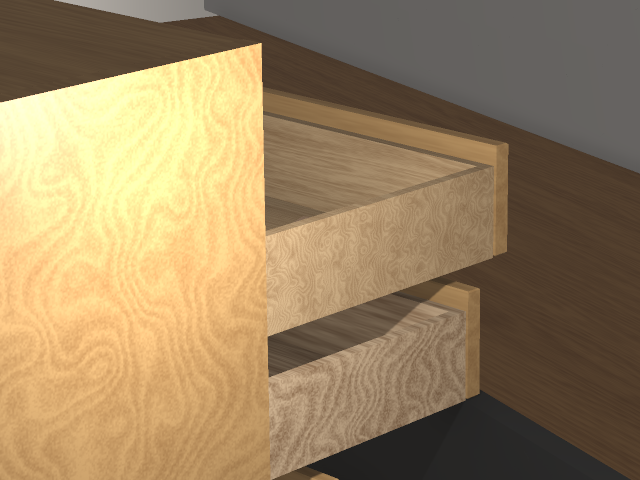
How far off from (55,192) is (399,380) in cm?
35.5

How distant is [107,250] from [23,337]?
0.228 ft

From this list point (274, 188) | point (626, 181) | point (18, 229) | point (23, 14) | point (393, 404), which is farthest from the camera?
point (626, 181)

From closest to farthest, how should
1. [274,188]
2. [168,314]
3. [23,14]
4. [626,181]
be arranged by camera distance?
[168,314]
[23,14]
[274,188]
[626,181]

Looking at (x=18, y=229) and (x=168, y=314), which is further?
(x=168, y=314)

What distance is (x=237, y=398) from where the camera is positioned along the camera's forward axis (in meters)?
1.35

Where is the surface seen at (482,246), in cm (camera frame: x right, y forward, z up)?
(10.8, 152.7, -0.4)

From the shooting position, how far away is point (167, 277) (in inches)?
50.83

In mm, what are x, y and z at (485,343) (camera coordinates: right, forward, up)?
(291, 4037, -182)

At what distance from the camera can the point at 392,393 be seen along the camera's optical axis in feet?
4.89

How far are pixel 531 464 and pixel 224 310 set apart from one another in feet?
0.88

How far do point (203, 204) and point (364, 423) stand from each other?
24.4 centimetres

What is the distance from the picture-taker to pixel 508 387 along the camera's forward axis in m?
3.83

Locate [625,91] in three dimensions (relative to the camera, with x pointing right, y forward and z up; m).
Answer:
(0.673, 5.054, 0.327)

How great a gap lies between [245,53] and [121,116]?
95 millimetres

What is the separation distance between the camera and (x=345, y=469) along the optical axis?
1.73m

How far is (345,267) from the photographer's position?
1433 millimetres

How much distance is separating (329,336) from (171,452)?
12.38 inches

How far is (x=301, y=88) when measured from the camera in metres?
5.84

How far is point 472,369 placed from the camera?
154.3cm

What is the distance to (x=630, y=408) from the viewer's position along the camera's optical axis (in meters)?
3.74

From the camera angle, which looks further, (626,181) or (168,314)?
(626,181)

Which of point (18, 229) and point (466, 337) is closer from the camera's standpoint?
point (18, 229)
